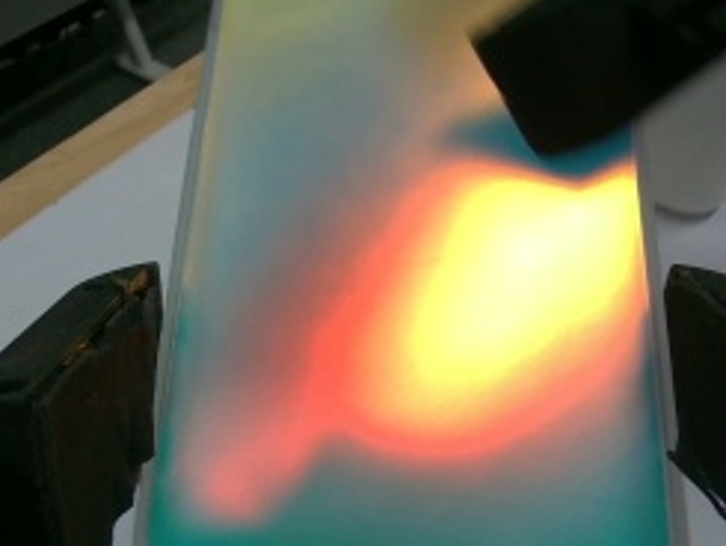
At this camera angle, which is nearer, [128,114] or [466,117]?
[466,117]

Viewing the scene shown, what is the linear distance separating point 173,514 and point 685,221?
0.301 metres

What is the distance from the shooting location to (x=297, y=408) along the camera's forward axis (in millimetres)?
97

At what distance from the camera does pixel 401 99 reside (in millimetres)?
116

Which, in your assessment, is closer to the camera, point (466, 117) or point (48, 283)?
point (466, 117)

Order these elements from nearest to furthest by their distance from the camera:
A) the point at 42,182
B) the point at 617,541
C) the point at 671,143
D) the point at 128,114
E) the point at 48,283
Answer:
the point at 617,541
the point at 671,143
the point at 48,283
the point at 42,182
the point at 128,114

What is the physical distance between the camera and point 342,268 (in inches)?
4.04

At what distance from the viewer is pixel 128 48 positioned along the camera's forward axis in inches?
69.91

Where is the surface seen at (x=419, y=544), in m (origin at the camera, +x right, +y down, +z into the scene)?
(0.008, 0.038, 0.090)

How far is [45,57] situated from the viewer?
6.591 ft

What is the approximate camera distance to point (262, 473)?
94 mm

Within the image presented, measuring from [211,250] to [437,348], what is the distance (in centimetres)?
4.0

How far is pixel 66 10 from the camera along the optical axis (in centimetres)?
162.7

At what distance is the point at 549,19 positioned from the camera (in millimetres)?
104

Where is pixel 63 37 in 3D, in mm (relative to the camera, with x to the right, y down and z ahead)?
(-981, -771, 2087)

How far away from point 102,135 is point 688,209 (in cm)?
41.4

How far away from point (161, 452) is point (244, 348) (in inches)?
0.78

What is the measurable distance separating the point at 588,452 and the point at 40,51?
233.3 centimetres

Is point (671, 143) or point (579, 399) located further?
point (671, 143)

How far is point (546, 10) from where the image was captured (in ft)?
0.341

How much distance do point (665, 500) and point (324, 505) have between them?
4.8 cm

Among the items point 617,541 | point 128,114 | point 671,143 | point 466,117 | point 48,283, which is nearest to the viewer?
point 617,541

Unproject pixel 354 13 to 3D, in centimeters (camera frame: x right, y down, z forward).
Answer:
(-0.2, -5.1, 12.7)
